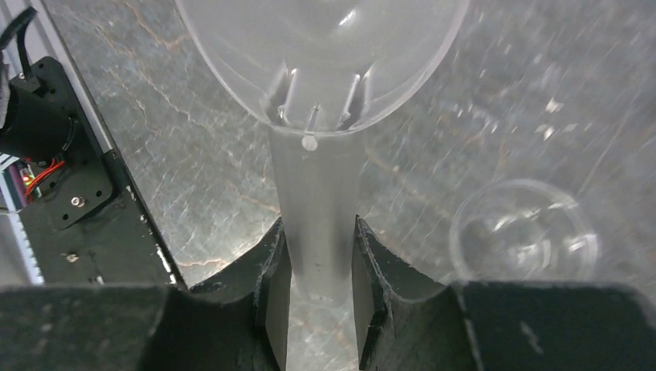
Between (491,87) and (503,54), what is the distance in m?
0.04

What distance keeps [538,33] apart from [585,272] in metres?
0.21

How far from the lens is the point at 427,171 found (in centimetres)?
28.6

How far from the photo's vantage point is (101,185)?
0.32m

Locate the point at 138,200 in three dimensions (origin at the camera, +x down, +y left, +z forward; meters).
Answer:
(0.014, 0.185, 0.327)

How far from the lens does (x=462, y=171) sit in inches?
11.06

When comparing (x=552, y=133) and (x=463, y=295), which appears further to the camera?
(x=552, y=133)

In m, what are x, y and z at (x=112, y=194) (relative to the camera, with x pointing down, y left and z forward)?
(0.008, 0.208, 0.322)

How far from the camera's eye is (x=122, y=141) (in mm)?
343

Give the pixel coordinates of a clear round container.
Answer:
(526,233)

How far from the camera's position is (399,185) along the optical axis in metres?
0.29

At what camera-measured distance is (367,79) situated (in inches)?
3.31

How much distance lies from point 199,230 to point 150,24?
0.806 ft

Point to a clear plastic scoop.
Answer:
[317, 194]

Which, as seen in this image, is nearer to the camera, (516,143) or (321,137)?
(321,137)

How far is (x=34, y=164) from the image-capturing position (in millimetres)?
334

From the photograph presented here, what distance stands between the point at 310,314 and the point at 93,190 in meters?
0.24

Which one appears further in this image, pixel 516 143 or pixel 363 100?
pixel 516 143

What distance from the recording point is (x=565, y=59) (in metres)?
0.29
